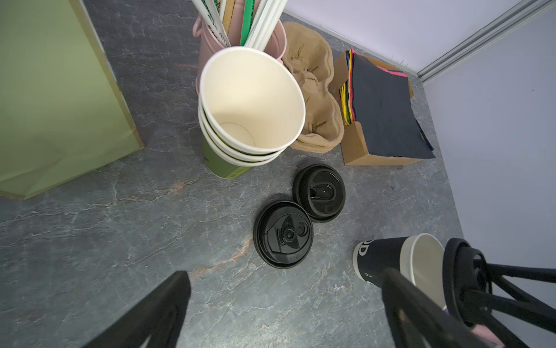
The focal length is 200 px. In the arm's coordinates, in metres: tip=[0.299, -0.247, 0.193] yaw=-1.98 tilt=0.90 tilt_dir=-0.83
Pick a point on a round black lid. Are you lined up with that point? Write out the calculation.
Round black lid: pixel (460, 277)
Going straight down, the gripper lands at: (213, 260)
Gap right in the picture ≈ 0.222 m
Gap up in the picture ≈ -0.016 m
Picture right, in the arm's axes = (cos(yaw), sin(yaw)) = (cos(-1.98), sin(-1.98)) = (-0.398, -0.917)
Picture up, in the arm's axes = (-sin(yaw), cos(yaw)) = (0.917, -0.398)
Move = gap right × picture right + gap up × picture up = 0.222 × (-0.398, -0.917) + (-0.016) × (0.917, -0.398) = (-0.103, -0.197) m
New position = tip + move = (0.299, -0.247) + (-0.103, -0.197) = (0.196, -0.444) m
Distance to move = √((-0.103)² + (-0.197)²) = 0.222 m
Lined up (within 0.02 m)? 0.222 ≥ 0.02, so no
